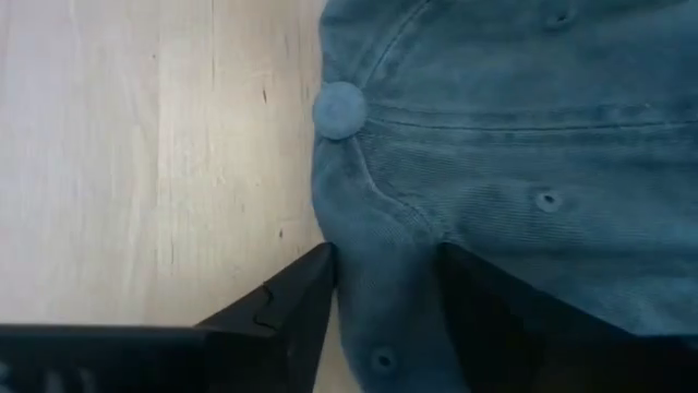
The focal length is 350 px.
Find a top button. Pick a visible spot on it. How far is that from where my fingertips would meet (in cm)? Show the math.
Where the fingertips would meet: at (385, 261), depth ≈ 11.0 cm
Top button: at (340, 109), depth ≈ 10.9 cm
Forward = object depth - fingertip depth = 10.9 - 11.0 = -0.1 cm
Right of the fingertips ≈ -1.4 cm
Down from the fingertips ≈ -4.7 cm
Distance = √(forward² + right² + down²) = √((-0.1)² + (-1.4)² + (-4.7)²) = 4.9 cm
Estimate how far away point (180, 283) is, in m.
0.098
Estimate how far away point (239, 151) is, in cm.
10.7
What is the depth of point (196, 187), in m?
0.104
